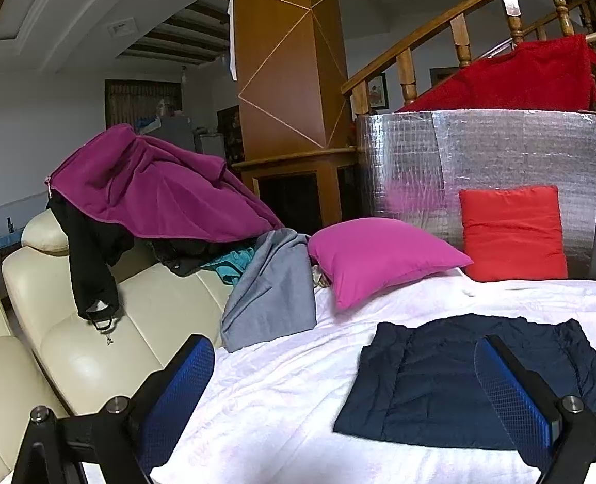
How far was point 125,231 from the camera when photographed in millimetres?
668

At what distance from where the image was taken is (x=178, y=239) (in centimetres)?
75.4

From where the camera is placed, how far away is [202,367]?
10.3 cm

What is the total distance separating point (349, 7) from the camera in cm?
310.7

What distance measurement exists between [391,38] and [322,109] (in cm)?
335.2

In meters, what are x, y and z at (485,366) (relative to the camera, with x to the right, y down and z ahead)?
(0.064, 0.044, 0.091)

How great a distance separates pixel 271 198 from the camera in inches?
48.85

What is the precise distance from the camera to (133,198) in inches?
27.51

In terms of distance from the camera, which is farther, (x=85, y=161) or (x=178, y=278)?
(x=178, y=278)

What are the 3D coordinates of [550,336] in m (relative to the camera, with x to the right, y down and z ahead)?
(0.471, 0.182, 0.438)

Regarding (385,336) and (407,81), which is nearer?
(385,336)

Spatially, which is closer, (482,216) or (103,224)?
(103,224)

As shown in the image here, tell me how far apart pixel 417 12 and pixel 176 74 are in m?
3.616

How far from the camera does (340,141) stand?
3.868ft

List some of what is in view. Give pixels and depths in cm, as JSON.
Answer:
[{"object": "red blanket", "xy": [513, 79], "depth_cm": 85.1}, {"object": "purple fleece", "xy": [156, 187], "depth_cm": 71.8}, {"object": "cream leather sofa", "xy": [84, 357], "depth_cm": 50.6}]

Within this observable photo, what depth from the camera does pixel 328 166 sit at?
43.13 inches

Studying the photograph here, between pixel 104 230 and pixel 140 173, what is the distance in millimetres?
173

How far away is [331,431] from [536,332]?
0.423m
